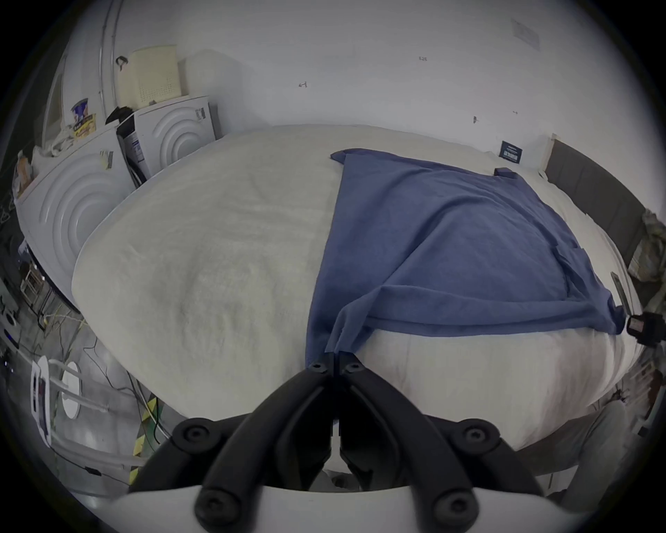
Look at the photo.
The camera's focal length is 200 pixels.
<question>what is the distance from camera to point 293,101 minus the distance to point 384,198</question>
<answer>60.1 cm</answer>
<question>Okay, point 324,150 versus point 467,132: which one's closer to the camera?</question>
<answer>point 324,150</answer>
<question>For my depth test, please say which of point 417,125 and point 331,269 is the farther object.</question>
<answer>point 417,125</answer>
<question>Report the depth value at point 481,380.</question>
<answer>11.7 cm</answer>
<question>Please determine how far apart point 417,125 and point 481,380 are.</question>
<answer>119.4 cm</answer>
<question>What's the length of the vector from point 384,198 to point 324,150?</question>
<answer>28.9 cm</answer>
